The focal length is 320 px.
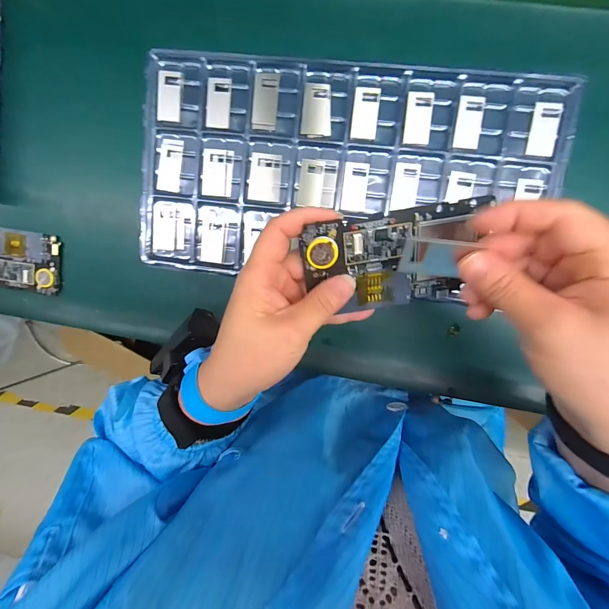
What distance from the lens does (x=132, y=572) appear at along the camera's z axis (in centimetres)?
17.3

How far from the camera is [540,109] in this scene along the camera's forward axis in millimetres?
286

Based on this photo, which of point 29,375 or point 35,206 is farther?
point 29,375

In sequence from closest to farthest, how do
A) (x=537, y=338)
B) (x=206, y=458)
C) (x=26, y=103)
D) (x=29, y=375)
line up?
(x=537, y=338), (x=206, y=458), (x=26, y=103), (x=29, y=375)

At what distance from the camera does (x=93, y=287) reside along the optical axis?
1.151ft

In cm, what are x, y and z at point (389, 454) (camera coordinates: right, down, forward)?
(6.2, 10.8, 23.5)

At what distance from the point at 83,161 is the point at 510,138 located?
0.415 metres

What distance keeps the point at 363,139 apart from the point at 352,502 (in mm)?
294

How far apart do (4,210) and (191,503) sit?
371 millimetres

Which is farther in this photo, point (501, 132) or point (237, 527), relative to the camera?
point (501, 132)

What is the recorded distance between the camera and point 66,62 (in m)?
0.323

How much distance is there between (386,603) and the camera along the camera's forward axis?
0.581 ft

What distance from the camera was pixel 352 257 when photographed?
21.3cm

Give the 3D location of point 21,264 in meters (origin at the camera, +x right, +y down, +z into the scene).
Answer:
(-0.309, -0.043, 0.354)

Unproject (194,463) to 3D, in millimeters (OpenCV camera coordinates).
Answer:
(-85, 124, 252)

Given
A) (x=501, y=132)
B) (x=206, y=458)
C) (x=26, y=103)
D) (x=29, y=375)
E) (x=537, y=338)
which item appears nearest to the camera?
(x=537, y=338)

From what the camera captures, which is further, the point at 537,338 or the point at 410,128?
the point at 410,128

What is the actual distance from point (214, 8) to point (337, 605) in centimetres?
47.7

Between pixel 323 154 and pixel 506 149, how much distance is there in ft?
0.536

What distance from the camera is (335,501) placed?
0.663 feet

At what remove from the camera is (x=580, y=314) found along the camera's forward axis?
146mm

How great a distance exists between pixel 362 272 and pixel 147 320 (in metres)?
0.241

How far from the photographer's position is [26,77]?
1.083 ft
